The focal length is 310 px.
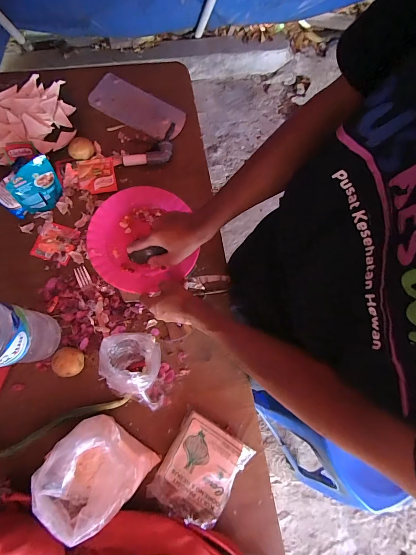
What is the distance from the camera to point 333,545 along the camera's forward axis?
4.234ft

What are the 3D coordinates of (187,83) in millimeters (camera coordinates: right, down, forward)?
(-56, -497, 737)

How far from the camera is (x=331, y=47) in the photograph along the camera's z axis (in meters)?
1.821

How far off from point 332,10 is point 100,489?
2.271 metres

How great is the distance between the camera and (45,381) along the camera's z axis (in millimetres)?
568

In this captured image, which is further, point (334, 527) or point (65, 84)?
point (334, 527)

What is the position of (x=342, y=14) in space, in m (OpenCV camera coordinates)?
(0.748, -1.498, 1.699)

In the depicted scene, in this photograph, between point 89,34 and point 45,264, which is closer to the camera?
point 45,264

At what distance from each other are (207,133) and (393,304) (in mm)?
1648

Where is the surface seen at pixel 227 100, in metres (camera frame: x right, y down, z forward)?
(0.098, -1.021, 1.695)

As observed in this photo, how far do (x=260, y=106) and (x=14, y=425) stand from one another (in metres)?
1.850

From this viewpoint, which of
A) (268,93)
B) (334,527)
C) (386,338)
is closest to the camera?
(386,338)

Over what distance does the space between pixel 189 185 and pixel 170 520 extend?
0.616 m

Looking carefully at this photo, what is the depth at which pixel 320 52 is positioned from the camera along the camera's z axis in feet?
5.892

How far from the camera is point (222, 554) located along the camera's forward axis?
0.513m

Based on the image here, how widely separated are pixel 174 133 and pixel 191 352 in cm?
49.5

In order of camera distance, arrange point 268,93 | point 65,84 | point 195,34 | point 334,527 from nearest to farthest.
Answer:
point 65,84 < point 334,527 < point 195,34 < point 268,93

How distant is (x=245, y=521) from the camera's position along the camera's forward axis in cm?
57.2

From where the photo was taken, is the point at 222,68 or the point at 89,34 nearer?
the point at 89,34

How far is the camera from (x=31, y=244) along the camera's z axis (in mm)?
604

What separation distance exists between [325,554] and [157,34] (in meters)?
2.379

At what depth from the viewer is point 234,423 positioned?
0.599 m

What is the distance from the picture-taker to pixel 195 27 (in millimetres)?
1506
